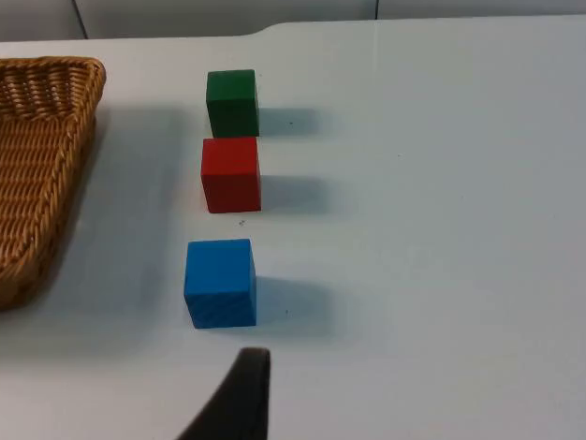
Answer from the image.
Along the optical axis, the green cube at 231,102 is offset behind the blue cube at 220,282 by 16 cm.
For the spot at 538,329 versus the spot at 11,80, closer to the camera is the spot at 538,329.
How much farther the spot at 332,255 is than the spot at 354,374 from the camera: 8 cm.
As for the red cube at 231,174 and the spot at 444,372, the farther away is the red cube at 231,174.
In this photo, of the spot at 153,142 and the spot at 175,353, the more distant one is the spot at 153,142.
